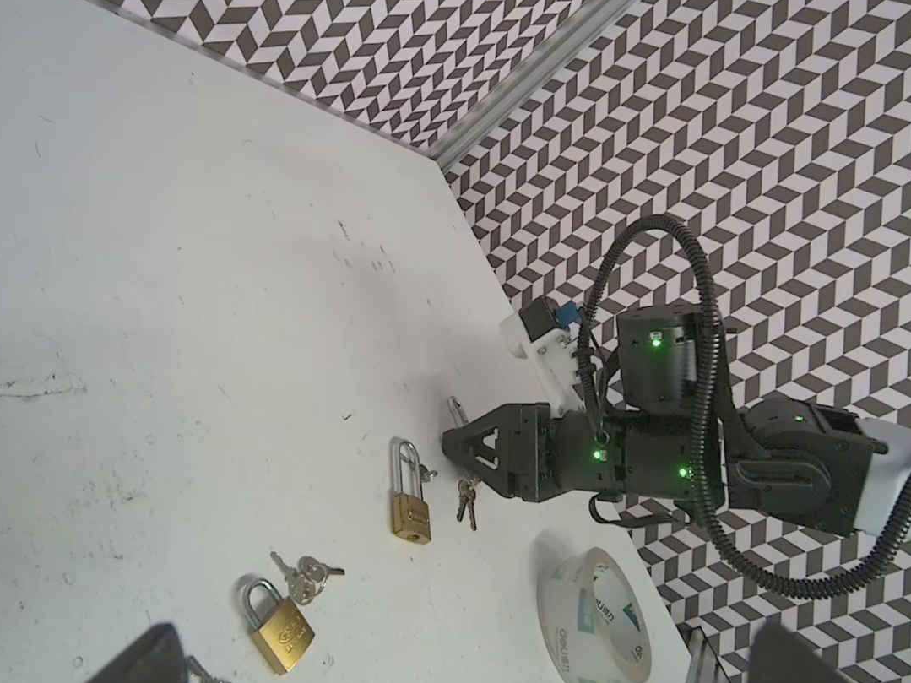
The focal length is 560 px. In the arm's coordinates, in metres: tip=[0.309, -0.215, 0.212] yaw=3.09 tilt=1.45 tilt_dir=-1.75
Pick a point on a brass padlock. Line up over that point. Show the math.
Brass padlock: pixel (413, 525)
Where the gripper would land: below the picture
Gap right in the picture ~ 0.156 m
Gap up in the picture ~ 0.194 m
Picture right, in the arm's axes = (cos(yaw), sin(yaw)) = (cos(3.09), sin(3.09)) = (-0.999, 0.052)
Picture up, in the arm's axes = (-sin(yaw), cos(yaw)) = (-0.052, -0.999)
Move = gap right * picture right + gap up * picture up = 0.156 * (-0.999, 0.052) + 0.194 * (-0.052, -0.999) = (-0.166, -0.186) m
Target = tip + move = (0.309, -0.215) + (-0.166, -0.186) = (0.143, -0.401) m
Length of the move = sqrt((-0.166)**2 + (-0.186)**2) = 0.249 m
Lined up to begin with (within 0.02 m)? 0.249 >= 0.02, so no
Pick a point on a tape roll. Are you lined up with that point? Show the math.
Tape roll: pixel (593, 624)
Where the gripper would land: below the picture
Gap right in the picture ~ 0.324 m
Gap up in the picture ~ 0.185 m
Picture right, in the arm's axes = (cos(yaw), sin(yaw)) = (cos(3.09), sin(3.09)) = (-0.999, 0.052)
Picture up, in the arm's axes = (-sin(yaw), cos(yaw)) = (-0.052, -0.999)
Move = gap right * picture right + gap up * picture up = 0.324 * (-0.999, 0.052) + 0.185 * (-0.052, -0.999) = (-0.333, -0.168) m
Target = tip + move = (0.309, -0.215) + (-0.333, -0.168) = (-0.024, -0.383) m
Length of the move = sqrt((-0.333)**2 + (-0.168)**2) = 0.373 m
Lined up (within 0.02 m)? 0.373 >= 0.02, so no
